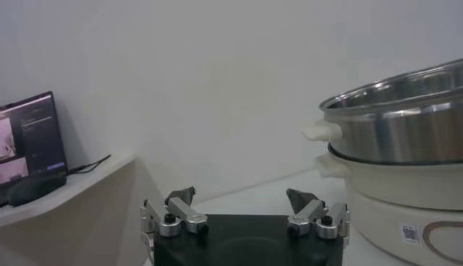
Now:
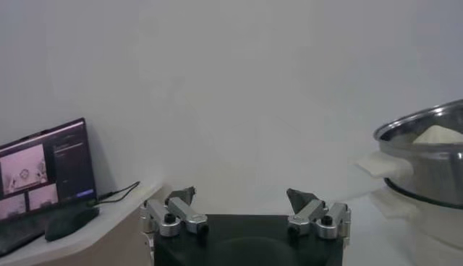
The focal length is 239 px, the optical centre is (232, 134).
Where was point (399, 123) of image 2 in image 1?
[345, 96]
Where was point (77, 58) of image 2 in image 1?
[40, 28]
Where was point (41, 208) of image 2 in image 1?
[11, 181]
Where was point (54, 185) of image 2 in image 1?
[24, 159]
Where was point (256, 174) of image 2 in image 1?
[224, 147]
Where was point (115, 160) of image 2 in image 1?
[86, 134]
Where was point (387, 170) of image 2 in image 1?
[321, 133]
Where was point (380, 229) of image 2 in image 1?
[330, 194]
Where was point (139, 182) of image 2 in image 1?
[110, 155]
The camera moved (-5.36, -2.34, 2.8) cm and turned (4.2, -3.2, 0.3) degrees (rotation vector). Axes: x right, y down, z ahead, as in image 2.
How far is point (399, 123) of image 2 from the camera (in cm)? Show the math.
Match in image 1: (345, 96)
Lens distortion: small
With the camera's turn undone = (345, 96) rotated by (-4.2, 3.2, -0.3) degrees = (361, 112)
Parallax in x = 361 - 399 = -38 px
Pixels from centre = 361 - 232 = 129 px
Depth = (focal length * move right - pixels from centre * move ahead) / parallax = (239 * (-5.36) - 129 * 2.8) / (-38) = (-1281.04 - 361.2) / (-38) = -1642.24 / (-38) = 43.2 cm
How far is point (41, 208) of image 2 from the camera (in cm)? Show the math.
Match in image 1: (11, 181)
Lens distortion: small
With the camera's turn undone = (11, 181) rotated by (-4.2, 3.2, -0.3) degrees = (31, 198)
Parallax in x = 31 - 41 = -10 px
Pixels from centre = 31 - 232 = -201 px
Depth = (focal length * move right - pixels from centre * move ahead) / parallax = (239 * (-5.36) - (-201) * 2.8) / (-10) = (-1281.04 - (-562.8)) / (-10) = -718.24 / (-10) = 71.8 cm
